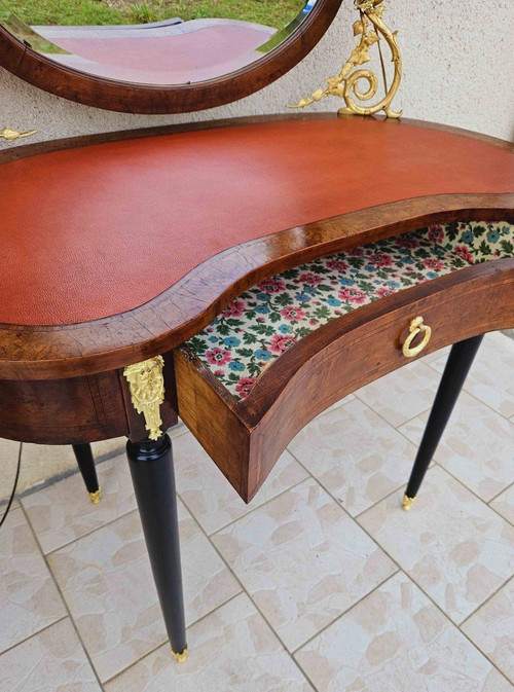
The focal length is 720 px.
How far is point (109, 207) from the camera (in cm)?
131.4
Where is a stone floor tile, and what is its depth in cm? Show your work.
Position in the image: (220, 658)
Opposite edges: (105, 687), (284, 650)
Size in pixels = √((284 − 105)² + (687 − 650)²) = 183 px
Real size ≈ 43.7 cm
Depth = focal length × real size ÷ size in pixels = 720 × 43.7 ÷ 183 = 171.9 cm
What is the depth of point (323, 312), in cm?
141.1
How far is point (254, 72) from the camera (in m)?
1.722
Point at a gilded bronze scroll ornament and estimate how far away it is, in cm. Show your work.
Position in the image: (147, 392)
Opposite edges: (144, 361), (153, 439)
Size in pixels = √((153 − 144)² + (439 − 361)²) = 79 px
Real size ≈ 12.6 cm
Depth = focal length × real size ÷ size in pixels = 720 × 12.6 ÷ 79 = 114.8 cm
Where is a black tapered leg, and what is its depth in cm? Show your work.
Position in the image: (161, 529)
Opposite edges: (147, 440), (180, 660)
Size in pixels = √((180 − 147)² + (660 − 440)²) = 222 px
Real size ≈ 41.3 cm
Depth = focal length × real size ÷ size in pixels = 720 × 41.3 ÷ 222 = 133.9 cm
